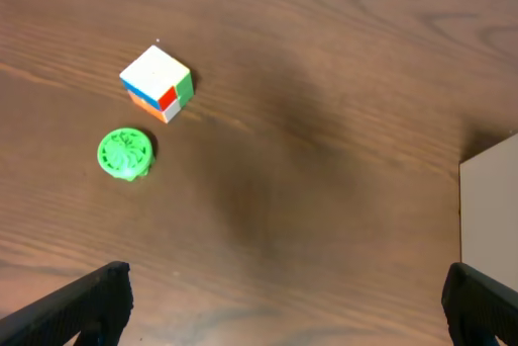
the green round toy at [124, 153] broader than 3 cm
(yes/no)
Yes.

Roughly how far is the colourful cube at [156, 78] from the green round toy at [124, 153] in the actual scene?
The distance is about 8.2 cm.

